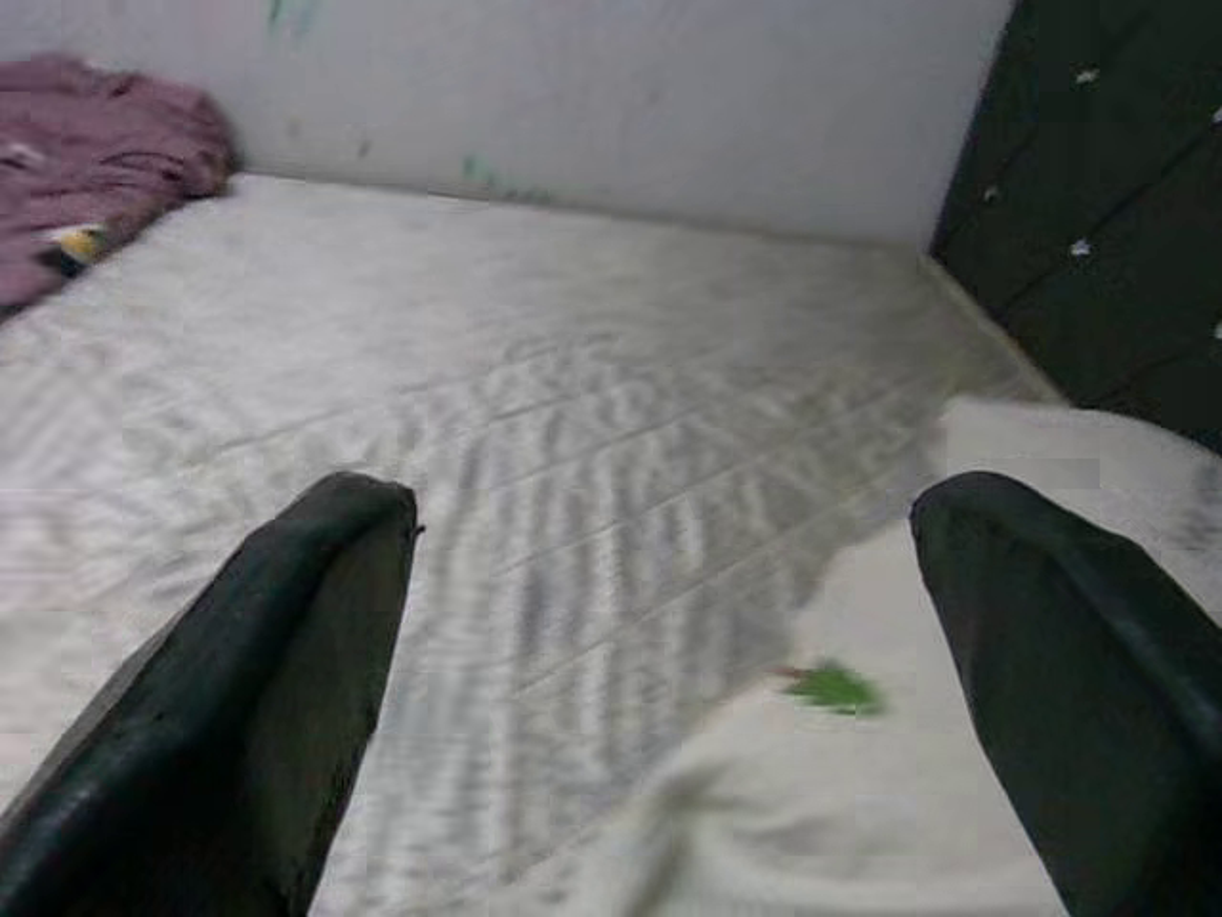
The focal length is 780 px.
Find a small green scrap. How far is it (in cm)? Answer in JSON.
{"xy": [831, 684], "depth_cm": 38.5}
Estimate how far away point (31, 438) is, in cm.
68.5
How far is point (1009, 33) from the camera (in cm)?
115.7
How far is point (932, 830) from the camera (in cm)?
33.1
